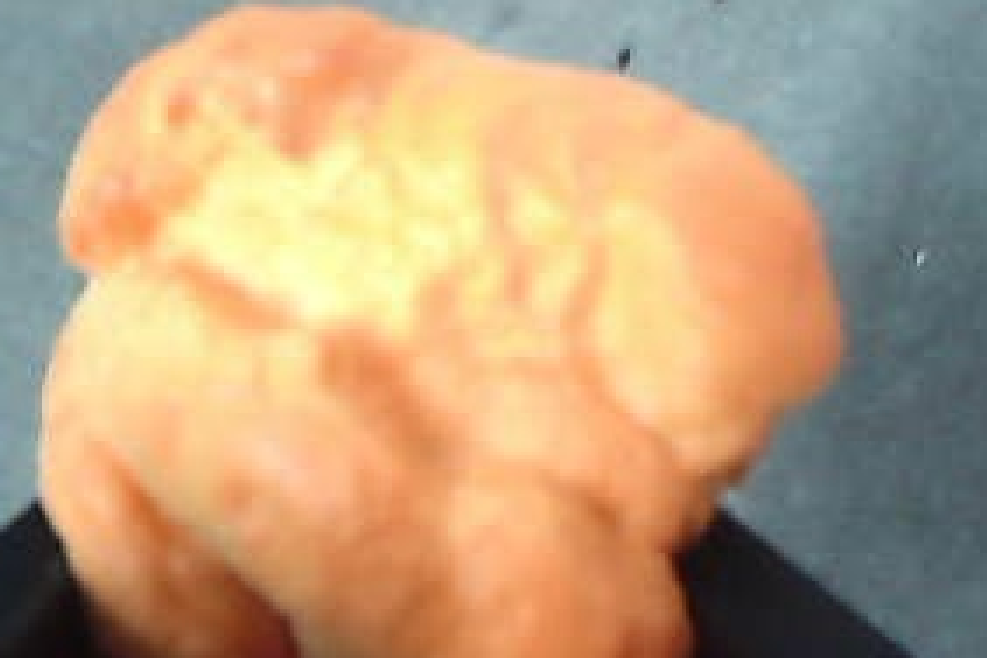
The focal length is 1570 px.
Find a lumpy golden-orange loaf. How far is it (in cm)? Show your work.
Position in the image: (442, 323)
Opposite edges: (90, 287), (713, 499)
Span in the image = √((713 − 90)² + (499 − 287)²) = 658 px
Physical span ≈ 4.2 cm
Depth = focal length × physical span / span in the image = 1570 × 4.2 / 658 = 10.0 cm
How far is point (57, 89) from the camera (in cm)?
31.4
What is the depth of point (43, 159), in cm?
30.9
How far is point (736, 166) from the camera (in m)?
0.106
